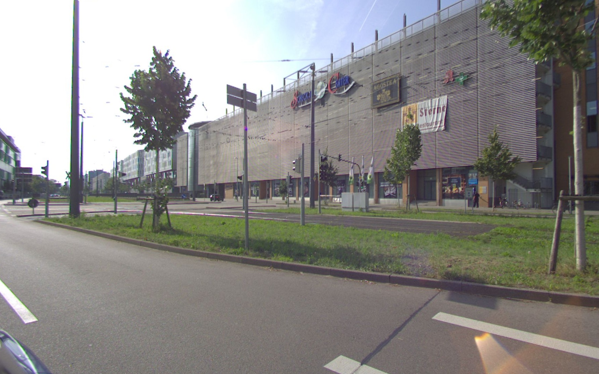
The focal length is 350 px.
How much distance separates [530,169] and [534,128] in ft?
14.8

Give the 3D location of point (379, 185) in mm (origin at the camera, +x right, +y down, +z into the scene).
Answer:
(11719, -266, 51262)

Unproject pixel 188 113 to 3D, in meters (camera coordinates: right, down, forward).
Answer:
(-3.78, -2.43, 12.10)

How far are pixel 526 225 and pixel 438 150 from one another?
96.3 feet

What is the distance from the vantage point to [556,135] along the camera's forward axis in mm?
37222

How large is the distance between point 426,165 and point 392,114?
9170 mm

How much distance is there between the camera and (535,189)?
34423 millimetres

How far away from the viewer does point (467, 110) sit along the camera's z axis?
130ft

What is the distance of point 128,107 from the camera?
12.2 meters

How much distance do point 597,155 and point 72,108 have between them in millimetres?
44161

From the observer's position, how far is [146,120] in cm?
1188

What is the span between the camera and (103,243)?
388 inches

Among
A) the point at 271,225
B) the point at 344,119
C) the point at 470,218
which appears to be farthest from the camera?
the point at 344,119

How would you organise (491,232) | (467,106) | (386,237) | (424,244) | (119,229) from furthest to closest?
(467,106) → (119,229) → (491,232) → (386,237) → (424,244)

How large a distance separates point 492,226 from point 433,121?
3113 centimetres

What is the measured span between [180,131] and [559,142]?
4024 centimetres

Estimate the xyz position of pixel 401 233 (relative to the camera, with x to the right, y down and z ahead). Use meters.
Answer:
(3.50, 1.54, 11.95)

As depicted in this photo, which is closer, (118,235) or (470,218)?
(118,235)

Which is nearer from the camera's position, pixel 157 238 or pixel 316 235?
pixel 157 238

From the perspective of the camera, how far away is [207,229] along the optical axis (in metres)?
13.4

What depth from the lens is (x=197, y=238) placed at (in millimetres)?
10073

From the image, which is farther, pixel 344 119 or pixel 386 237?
pixel 344 119

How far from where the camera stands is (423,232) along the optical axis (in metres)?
12.5
